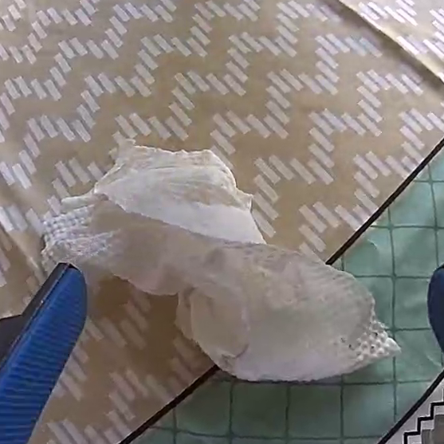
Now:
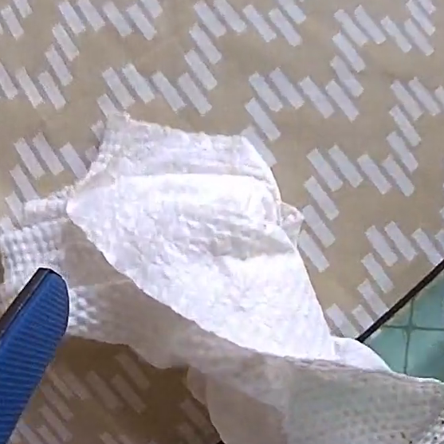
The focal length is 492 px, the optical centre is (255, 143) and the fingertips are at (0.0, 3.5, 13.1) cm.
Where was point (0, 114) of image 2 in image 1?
[45, 147]
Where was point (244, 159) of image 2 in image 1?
[210, 160]
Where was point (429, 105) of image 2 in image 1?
[338, 125]
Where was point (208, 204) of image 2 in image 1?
[185, 176]
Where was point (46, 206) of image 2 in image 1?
[78, 200]
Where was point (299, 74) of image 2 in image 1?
[245, 113]
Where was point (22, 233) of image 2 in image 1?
[60, 217]
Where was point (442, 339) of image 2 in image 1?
[373, 284]
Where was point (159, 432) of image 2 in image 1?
[156, 367]
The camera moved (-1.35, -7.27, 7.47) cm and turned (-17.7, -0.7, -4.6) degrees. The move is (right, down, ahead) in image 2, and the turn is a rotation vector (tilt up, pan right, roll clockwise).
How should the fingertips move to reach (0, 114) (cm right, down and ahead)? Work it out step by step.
In image 1: (45, 147)
Lens distortion: noticeable, but triangulation still works here
With the camera's turn undone = (45, 147) rotated by (17.7, 0.7, 4.6) degrees = (48, -27)
Shift in y = -27 - 114 = -141 px
Pixels from centre = -27 - 143 = -170 px
Depth = (focal length · move down - pixels from centre · move ahead) / shift = (492 · (-7.27) - (-170) · 7.47) / (-141) = (-3576.84 - (-1269.9)) / (-141) = -2306.94 / (-141) = 16.4 cm
Right of the camera ≈ -9.4 cm
Down from the camera ≈ -1.1 cm
From the fingertips = (right, down, depth) - fingertips = (-9.4, -1.1, 16.4) - (0.0, 3.5, 13.1) = (-9.4, -4.6, 3.3) cm
Between the fingers? no
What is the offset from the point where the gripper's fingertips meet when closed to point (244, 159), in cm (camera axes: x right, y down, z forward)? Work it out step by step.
In image 1: (210, 160)
Lens distortion: small
With the camera's turn undone = (210, 160) rotated by (17.7, 0.7, 4.6) degrees = (219, 1)
Shift in y = 1 - 159 = -158 px
Pixels from centre = 1 - 143 = -142 px
Depth = (focal length · move down - pixels from centre · move ahead) / shift = (492 · (-7.27) - (-142) · 7.47) / (-158) = (-3576.84 - (-1060.74)) / (-158) = -2516.1 / (-158) = 15.9 cm
Right of the camera = (x - centre x) · depth / focal length = (244 - 255) · 15.9 / 492 = -0.4 cm
Down from the camera = (y - centre y) · depth / focal length = (159 - 143) · 15.9 / 492 = 0.5 cm
From the fingertips = (right, down, depth) - fingertips = (-0.4, 0.5, 15.9) - (0.0, 3.5, 13.1) = (-0.4, -3.0, 2.8) cm
Between the fingers? no
